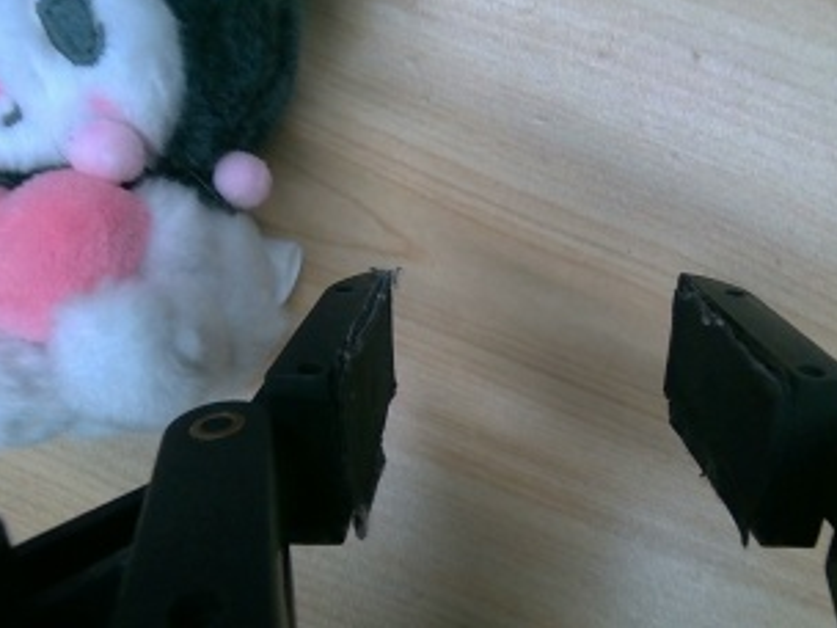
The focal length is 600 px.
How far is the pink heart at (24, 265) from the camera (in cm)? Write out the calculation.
True size ≈ 2.4 cm
Edge pixels: (5, 329), (53, 171)
Apparent size = √((53 − 5)² + (329 − 171)²) = 165 px
Distance from the camera = focal length × true size / apparent size = 600 × 2.4 / 165 = 8.7 cm
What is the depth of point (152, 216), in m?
0.093
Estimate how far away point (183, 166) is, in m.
0.100
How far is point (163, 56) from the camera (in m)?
0.089
